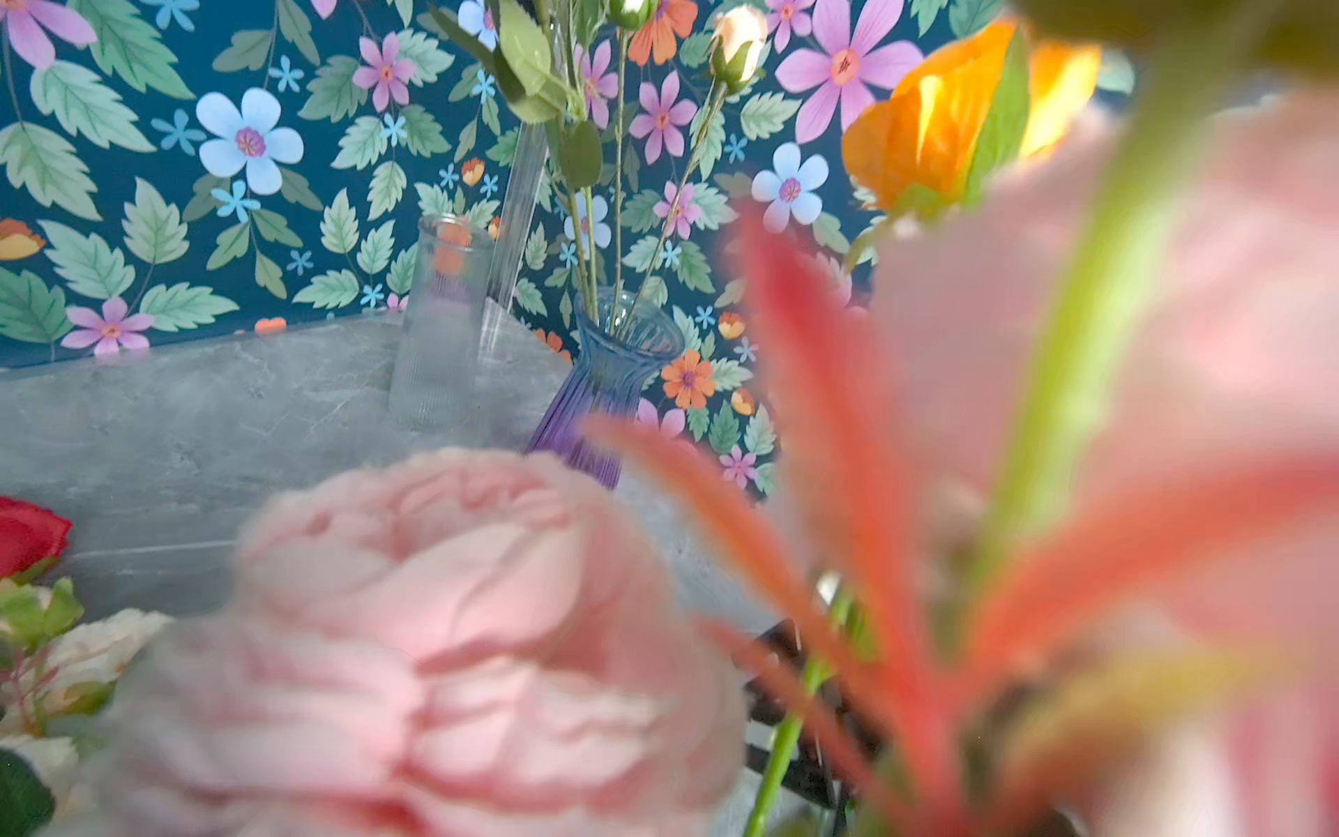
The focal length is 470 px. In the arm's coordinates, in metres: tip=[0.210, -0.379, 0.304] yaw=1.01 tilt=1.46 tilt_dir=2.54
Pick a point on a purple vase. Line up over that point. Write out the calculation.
Purple vase: pixel (616, 364)
Spot straight below the gripper: below the image
Gap right in the image ≈ 0.012 m
Gap up in the image ≈ 0.293 m
Image right, in the arm's axes = (cos(yaw), sin(yaw)) = (cos(1.01), sin(1.01)) = (0.532, 0.847)
Image up, in the arm's axes = (-sin(yaw), cos(yaw)) = (-0.847, 0.532)
Move = gap right × image right + gap up × image up = 0.012 × (0.532, 0.847) + 0.293 × (-0.847, 0.532) = (-0.242, 0.166) m
Goal = tip + move = (0.210, -0.379) + (-0.242, 0.166) = (-0.032, -0.213) m
Length of the move = √((-0.242)² + 0.166²) = 0.293 m
Lined up already (within 0.02 m)? 0.293 ≥ 0.02, so no
